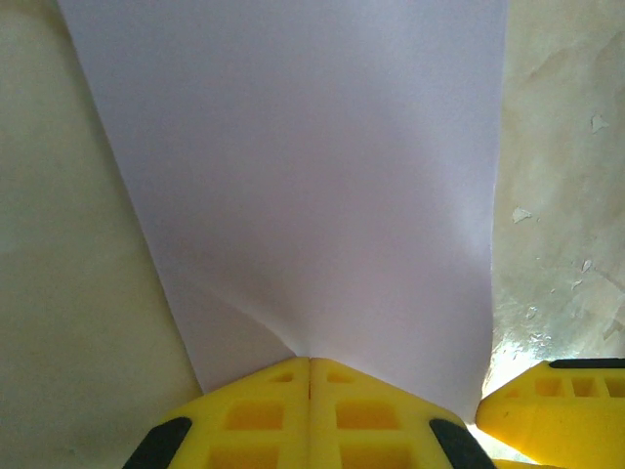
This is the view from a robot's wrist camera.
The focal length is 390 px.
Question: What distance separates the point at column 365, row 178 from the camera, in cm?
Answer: roughly 8.6 cm

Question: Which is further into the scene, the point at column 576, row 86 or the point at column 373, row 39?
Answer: the point at column 576, row 86

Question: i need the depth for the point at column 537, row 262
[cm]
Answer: roughly 15.0 cm

